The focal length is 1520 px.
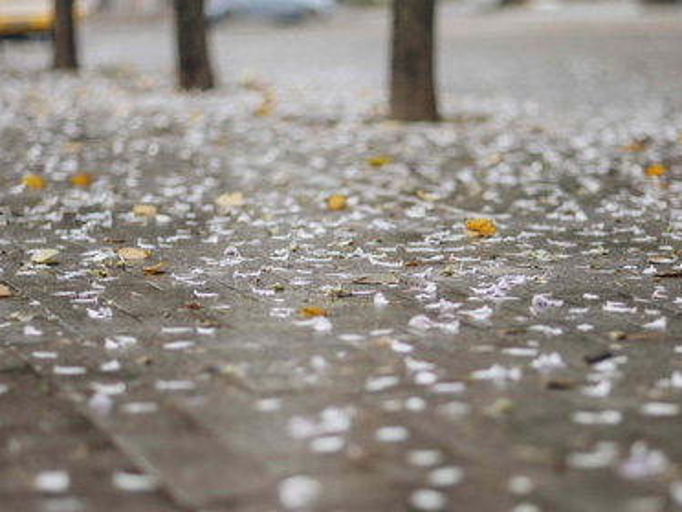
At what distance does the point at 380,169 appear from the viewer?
34.5 ft

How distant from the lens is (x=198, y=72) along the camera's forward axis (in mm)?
18195

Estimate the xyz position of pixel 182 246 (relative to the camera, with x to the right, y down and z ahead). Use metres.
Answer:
(-0.76, -0.04, 7.32)

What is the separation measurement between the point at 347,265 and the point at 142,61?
19623 mm

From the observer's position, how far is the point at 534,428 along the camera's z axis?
4011mm

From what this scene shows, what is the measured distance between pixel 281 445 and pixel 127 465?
0.40 meters

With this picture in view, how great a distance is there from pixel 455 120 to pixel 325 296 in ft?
27.0

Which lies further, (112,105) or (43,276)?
(112,105)

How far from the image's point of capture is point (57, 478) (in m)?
3.68

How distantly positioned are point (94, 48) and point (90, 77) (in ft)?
31.6

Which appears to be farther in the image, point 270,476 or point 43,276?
point 43,276

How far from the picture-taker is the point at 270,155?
11.6m

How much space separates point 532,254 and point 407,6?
265 inches

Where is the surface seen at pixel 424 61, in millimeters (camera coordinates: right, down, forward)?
(746, -1735, 13563)

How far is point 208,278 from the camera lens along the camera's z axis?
6.42 m

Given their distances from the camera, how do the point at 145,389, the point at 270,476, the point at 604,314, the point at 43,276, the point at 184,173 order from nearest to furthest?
1. the point at 270,476
2. the point at 145,389
3. the point at 604,314
4. the point at 43,276
5. the point at 184,173

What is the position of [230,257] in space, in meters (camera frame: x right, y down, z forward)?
(-0.51, 0.01, 6.96)

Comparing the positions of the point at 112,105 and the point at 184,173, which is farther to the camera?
the point at 112,105

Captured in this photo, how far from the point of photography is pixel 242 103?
54.3ft

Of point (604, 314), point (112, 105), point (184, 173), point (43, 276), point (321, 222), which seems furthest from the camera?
point (112, 105)

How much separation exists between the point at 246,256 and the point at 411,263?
830 mm

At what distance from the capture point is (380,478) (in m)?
3.63

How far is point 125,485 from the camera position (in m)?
3.62
